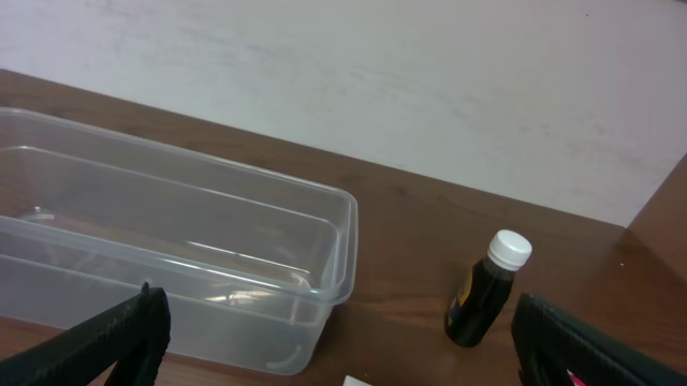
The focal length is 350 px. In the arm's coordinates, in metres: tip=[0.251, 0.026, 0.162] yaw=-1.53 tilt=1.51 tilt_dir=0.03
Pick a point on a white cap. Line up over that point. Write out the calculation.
White cap: at (510, 250)
Spot straight below the gripper: below the image
Offset right in the image ≈ 0.151 m
Offset up in the image ≈ 0.156 m
Image right, in the arm's axes = (cos(yaw), sin(yaw)) = (cos(-1.53), sin(-1.53)) = (0.041, -0.999)
Image up, in the arm's axes = (-sin(yaw), cos(yaw)) = (0.999, 0.041)
Move = offset right × image right + offset up × image up = 0.151 × (0.041, -0.999) + 0.156 × (0.999, 0.041) = (0.162, -0.144) m
New position = tip + move = (0.251, 0.026) + (0.162, -0.144) = (0.413, -0.118) m
Length of the move = √(0.162² + (-0.144)²) = 0.217 m
Lined up before moving (within 0.02 m)? 0.217 ≥ 0.02, so no
